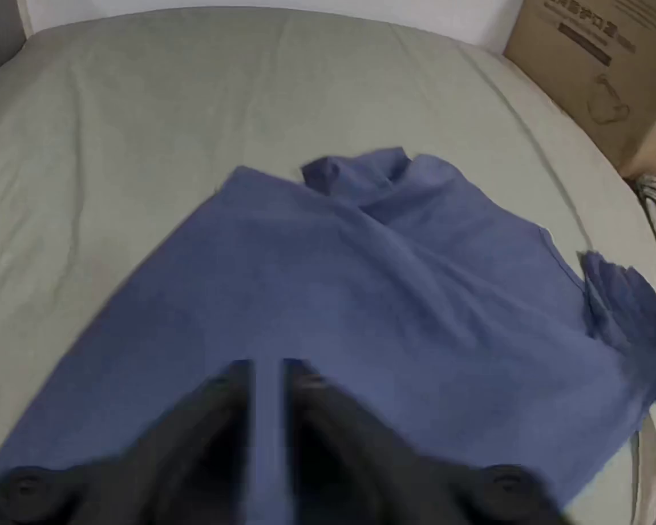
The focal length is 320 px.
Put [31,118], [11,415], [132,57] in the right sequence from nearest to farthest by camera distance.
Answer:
1. [11,415]
2. [31,118]
3. [132,57]

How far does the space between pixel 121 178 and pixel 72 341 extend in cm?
16.5

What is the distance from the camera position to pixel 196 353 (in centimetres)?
19.7

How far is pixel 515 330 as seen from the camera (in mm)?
267

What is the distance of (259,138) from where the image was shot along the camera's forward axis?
0.329m

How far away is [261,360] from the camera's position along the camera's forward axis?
20.6 centimetres

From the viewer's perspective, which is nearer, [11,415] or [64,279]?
[11,415]

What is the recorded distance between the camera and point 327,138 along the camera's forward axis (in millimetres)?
352

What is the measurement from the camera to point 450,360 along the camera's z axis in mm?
239

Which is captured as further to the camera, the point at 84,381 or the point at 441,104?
the point at 441,104

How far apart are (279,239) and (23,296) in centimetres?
21.9

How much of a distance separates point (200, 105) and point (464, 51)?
2.573ft

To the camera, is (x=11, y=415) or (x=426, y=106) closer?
(x=11, y=415)

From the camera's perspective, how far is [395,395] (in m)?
0.215

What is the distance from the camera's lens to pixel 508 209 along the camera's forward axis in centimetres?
35.9

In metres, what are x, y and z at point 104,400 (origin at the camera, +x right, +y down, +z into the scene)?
(-0.138, 0.094, 0.163)

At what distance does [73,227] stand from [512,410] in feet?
1.308

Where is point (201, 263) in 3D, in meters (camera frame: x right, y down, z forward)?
(-0.096, 0.002, 0.234)

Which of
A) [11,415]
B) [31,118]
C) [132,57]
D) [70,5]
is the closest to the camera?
[11,415]

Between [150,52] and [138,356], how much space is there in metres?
0.513

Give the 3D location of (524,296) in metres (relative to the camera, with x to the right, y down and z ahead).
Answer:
(0.197, 0.037, 0.291)

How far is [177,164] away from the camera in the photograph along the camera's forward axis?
0.929 feet

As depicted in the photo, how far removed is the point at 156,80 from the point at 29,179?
23.3 cm
